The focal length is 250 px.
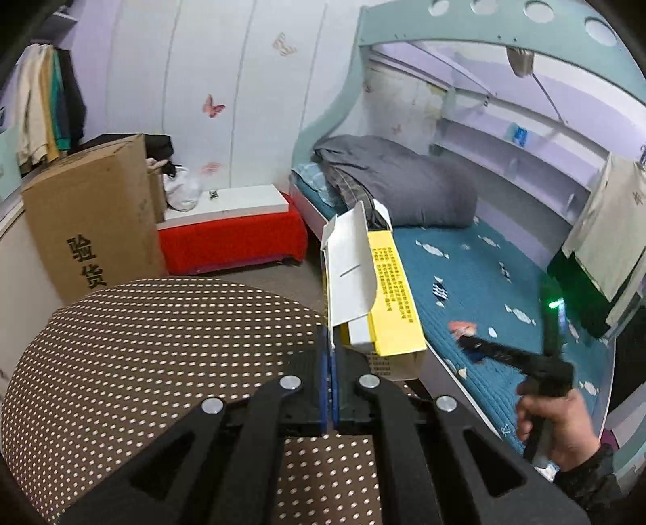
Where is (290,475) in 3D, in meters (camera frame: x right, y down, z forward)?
(-0.029, 0.173, 0.154)

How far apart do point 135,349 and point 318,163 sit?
137.7 cm

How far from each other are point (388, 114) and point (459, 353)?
1558 mm

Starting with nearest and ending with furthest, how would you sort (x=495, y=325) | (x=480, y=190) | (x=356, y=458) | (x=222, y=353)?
(x=356, y=458), (x=222, y=353), (x=495, y=325), (x=480, y=190)

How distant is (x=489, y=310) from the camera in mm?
782

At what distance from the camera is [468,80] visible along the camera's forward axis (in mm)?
1227

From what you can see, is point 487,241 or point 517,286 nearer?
point 517,286

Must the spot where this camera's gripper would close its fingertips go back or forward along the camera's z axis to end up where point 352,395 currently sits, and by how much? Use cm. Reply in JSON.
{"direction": "back", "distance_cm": 5.6}

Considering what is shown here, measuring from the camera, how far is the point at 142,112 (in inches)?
32.67

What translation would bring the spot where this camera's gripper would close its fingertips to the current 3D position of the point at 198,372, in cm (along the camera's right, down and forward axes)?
(-12.8, 7.0, 8.4)

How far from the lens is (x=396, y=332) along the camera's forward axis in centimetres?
10.5

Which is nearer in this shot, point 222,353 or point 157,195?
point 222,353

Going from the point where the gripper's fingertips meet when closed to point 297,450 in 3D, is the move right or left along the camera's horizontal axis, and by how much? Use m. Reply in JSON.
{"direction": "left", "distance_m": 0.023}

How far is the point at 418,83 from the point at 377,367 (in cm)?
197.9

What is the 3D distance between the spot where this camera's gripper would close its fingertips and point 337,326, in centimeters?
1.8

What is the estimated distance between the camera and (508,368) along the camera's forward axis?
1.870 feet

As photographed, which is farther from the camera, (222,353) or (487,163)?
(487,163)

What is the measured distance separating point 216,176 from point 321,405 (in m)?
1.486

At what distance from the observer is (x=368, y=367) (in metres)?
0.088

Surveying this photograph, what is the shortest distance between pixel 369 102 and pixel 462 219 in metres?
0.952

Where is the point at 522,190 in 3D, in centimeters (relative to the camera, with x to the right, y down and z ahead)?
(130.1, -52.4, 118.6)

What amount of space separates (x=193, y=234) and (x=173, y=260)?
18.3 cm

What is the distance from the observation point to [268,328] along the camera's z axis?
277 millimetres

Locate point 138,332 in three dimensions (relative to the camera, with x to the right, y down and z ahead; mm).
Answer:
(-223, 75, 229)

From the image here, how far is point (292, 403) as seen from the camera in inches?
2.77

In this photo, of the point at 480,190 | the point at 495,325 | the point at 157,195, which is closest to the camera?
the point at 495,325

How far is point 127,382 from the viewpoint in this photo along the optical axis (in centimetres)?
17.8
